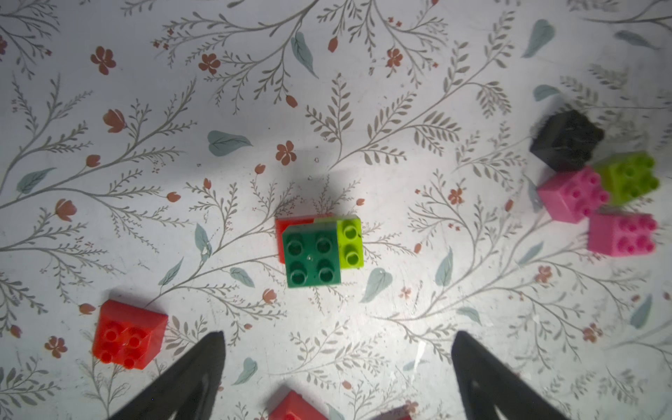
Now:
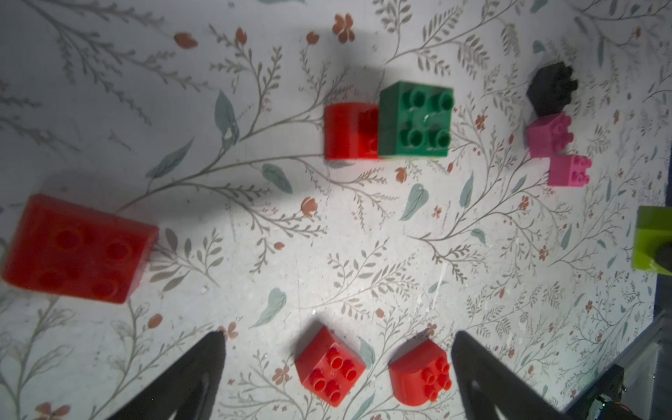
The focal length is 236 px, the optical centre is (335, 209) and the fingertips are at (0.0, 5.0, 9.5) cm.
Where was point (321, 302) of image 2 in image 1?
[287, 371]
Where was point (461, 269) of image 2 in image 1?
[447, 349]
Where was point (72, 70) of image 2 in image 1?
[118, 230]
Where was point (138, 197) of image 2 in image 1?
[155, 297]
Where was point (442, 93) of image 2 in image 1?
[318, 240]
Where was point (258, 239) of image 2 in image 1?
[231, 321]
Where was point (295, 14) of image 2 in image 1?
[244, 156]
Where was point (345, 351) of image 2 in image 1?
[314, 413]
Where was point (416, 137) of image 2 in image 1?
[297, 278]
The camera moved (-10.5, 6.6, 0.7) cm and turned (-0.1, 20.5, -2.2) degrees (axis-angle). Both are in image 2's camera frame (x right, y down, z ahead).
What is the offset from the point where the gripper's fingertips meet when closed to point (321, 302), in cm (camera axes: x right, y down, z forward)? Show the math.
Match in image 1: (287, 371)
Lens distortion: small
Corrected for the turn = (287, 371) rotated by (0.1, -20.5, 2.2) degrees = (180, 392)
Shift in x = 180 − 321 = -141 px
Pixels from centre = 180 − 335 = -155 px
Depth = (focal length × move right − pixels from centre × move ahead) / shift = (236 × (-10.5) − (-155) × 0.7) / (-141) = (-2478 − (-108.5)) / (-141) = -2369.5 / (-141) = 16.8 cm
Right of the camera ≈ -1.0 cm
Down from the camera ≈ 6.2 cm
From the fingertips = (right, down, depth) − fingertips = (-1.0, 6.2, 16.8) − (0.0, 5.0, 9.5) = (-1.0, 1.2, 7.3) cm
Between the fingers? no
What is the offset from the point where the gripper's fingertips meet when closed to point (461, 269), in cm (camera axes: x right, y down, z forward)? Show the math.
Match in image 1: (447, 349)
Lens distortion: small
Corrected for the turn = (447, 349) rotated by (0.1, -20.5, 2.2) degrees = (350, 338)
Shift in x = 350 − 461 = -111 px
Pixels from centre = 350 − 335 = 15 px
Depth = (focal length × move right − pixels from centre × move ahead) / shift = (236 × (-10.5) − 15 × 0.7) / (-111) = (-2478 − 10.5) / (-111) = -2488.5 / (-111) = 22.4 cm
Right of the camera ≈ 12.0 cm
Down from the camera ≈ 5.4 cm
From the fingertips = (right, down, depth) − fingertips = (12.0, 5.4, 22.4) − (0.0, 5.0, 9.5) = (12.0, 0.4, 12.9) cm
Between the fingers? no
